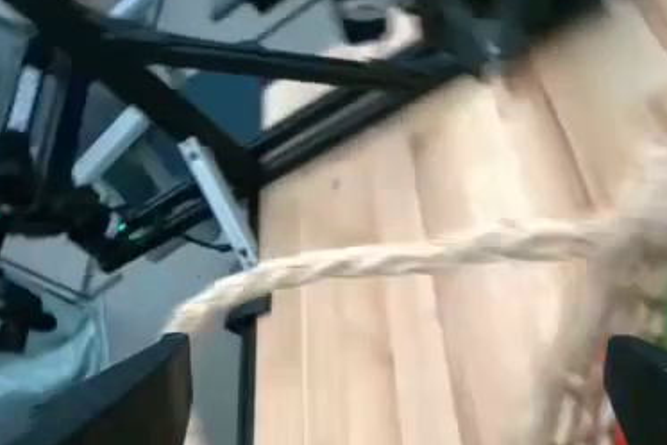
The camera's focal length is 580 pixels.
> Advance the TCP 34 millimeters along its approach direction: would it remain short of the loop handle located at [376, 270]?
Yes.
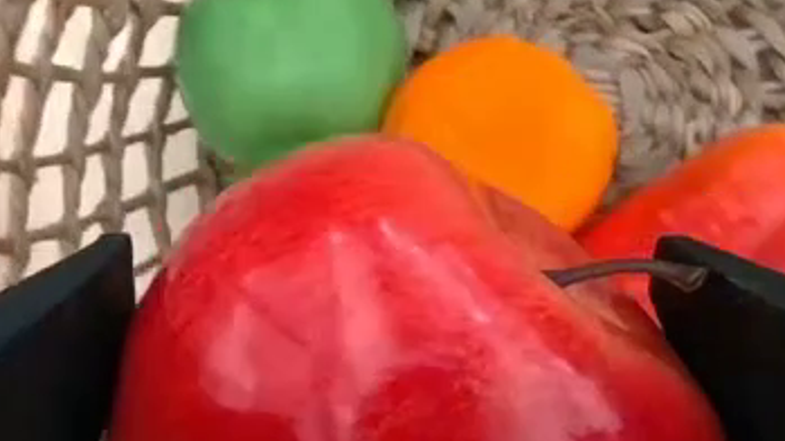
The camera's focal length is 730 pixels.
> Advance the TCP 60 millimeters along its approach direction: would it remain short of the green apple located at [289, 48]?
Yes.
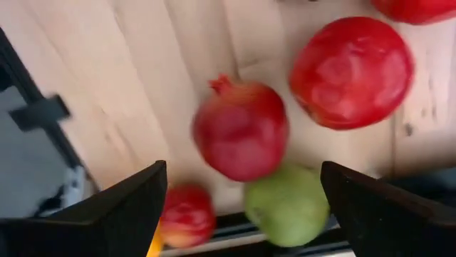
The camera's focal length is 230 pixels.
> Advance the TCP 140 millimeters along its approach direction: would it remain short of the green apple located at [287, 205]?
No.
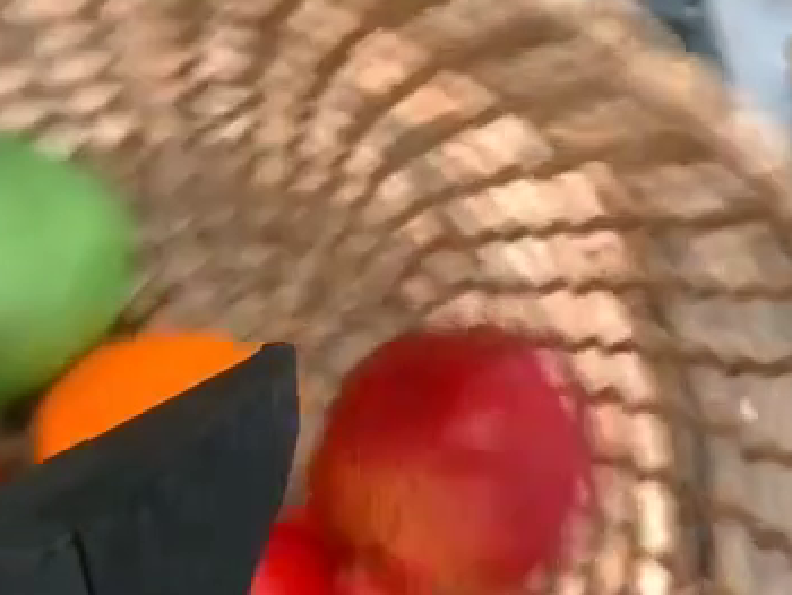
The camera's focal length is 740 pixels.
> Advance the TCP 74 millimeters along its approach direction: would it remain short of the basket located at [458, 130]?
Yes.
